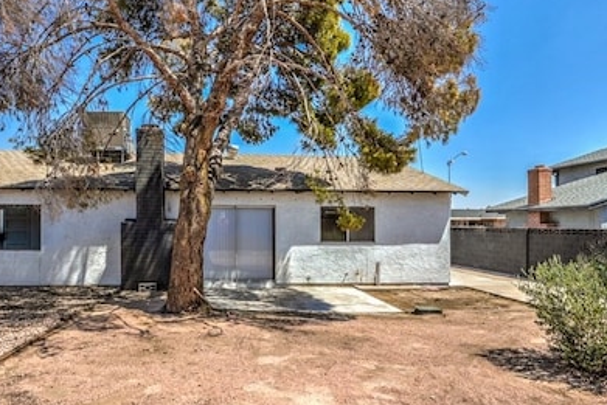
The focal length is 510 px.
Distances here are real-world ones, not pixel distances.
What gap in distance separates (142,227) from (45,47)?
519cm

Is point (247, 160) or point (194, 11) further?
point (247, 160)

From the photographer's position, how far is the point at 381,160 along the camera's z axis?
10.4m

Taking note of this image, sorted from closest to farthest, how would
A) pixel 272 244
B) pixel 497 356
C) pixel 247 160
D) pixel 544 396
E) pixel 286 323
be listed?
pixel 544 396
pixel 497 356
pixel 286 323
pixel 272 244
pixel 247 160

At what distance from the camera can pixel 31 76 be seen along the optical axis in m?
7.82

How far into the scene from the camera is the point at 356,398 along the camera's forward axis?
16.8 ft

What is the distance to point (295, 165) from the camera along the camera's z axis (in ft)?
47.6

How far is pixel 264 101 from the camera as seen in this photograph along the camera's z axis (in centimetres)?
1087

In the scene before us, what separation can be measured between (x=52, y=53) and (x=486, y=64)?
7449mm

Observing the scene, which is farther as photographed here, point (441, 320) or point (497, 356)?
point (441, 320)

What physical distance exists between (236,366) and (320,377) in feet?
3.32

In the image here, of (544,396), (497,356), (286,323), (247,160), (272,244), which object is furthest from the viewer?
(247,160)

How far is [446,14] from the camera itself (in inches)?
308

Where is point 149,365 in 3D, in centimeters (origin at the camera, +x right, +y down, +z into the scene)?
(-183, 192, 598)

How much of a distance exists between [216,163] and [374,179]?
18.1 ft

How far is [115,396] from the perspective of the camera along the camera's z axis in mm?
4914

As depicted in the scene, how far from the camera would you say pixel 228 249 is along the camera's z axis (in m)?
13.1

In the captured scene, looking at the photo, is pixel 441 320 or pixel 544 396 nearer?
pixel 544 396

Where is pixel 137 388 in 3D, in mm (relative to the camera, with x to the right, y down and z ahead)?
(-1703, 1897, 5162)

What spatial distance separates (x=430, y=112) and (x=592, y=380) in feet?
15.8

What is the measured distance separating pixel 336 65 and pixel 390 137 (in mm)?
1831

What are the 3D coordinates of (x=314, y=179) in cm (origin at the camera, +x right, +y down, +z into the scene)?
(21, -53, 1135)

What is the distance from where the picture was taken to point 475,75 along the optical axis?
31.1 ft
